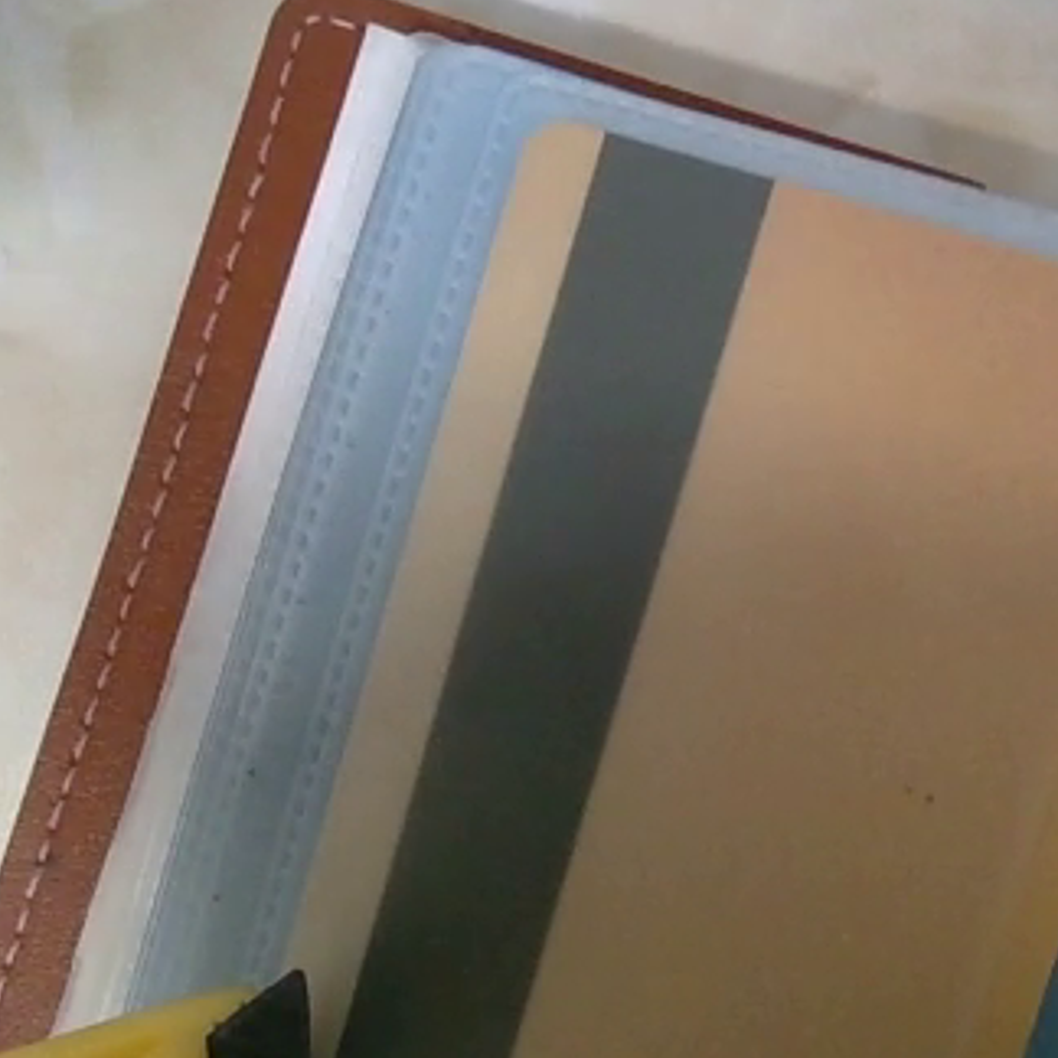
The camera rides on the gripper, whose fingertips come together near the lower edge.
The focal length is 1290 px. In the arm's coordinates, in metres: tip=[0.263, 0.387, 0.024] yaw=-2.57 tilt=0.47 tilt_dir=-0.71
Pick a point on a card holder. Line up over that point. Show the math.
Card holder: pixel (145, 622)
Spot straight below the gripper: (708, 1054)
Error right in the image: about -0.045 m
Error up in the image: about 0.031 m
Image right, in the arm's axes = (cos(yaw), sin(yaw)) = (cos(-2.57), sin(-2.57)) = (-0.841, -0.541)
Image up, in the arm's axes = (-sin(yaw), cos(yaw)) = (0.541, -0.841)
Move = error right * image right + error up * image up = -0.045 * (-0.841, -0.541) + 0.031 * (0.541, -0.841) = (0.055, -0.002) m
New position = tip + move = (0.263, 0.387) + (0.055, -0.002) = (0.318, 0.385) m
Distance to move = sqrt(0.055^2 + (-0.002)^2) = 0.055 m
Lined up before moving (within 0.02 m)? 0.055 >= 0.02, so no
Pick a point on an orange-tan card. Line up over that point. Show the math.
Orange-tan card: pixel (896, 752)
Spot straight below the gripper: (708, 1054)
Error right in the image: about 0.013 m
Error up in the image: about 0.022 m
Image right, in the arm's axes = (cos(yaw), sin(yaw)) = (cos(-2.57), sin(-2.57)) = (-0.841, -0.541)
Image up, in the arm's axes = (-sin(yaw), cos(yaw)) = (0.541, -0.841)
Move = error right * image right + error up * image up = 0.013 * (-0.841, -0.541) + 0.022 * (0.541, -0.841) = (0.001, -0.026) m
New position = tip + move = (0.263, 0.387) + (0.001, -0.026) = (0.264, 0.361) m
Distance to move = sqrt(0.001^2 + (-0.026)^2) = 0.026 m
Lined up before moving (within 0.02 m)? 0.026 >= 0.02, so no
